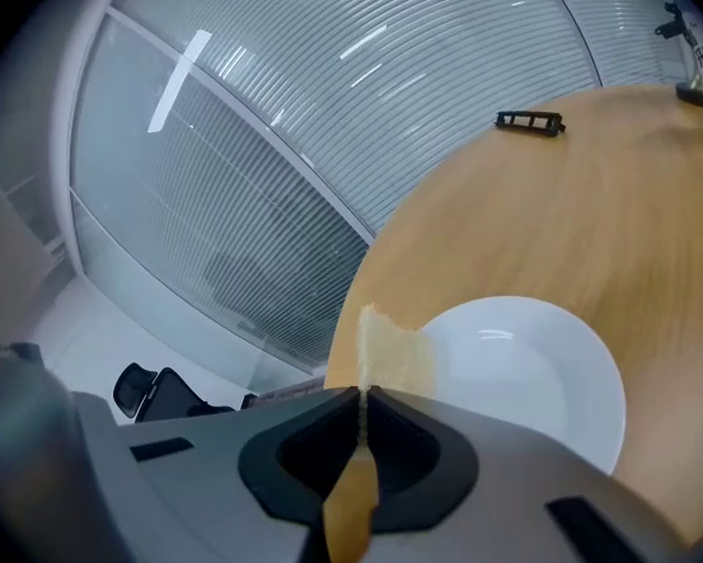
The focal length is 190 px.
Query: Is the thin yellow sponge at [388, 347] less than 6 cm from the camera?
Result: No.
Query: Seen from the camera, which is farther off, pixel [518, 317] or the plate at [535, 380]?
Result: Pixel [518, 317].
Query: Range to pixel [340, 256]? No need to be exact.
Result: 75 cm.
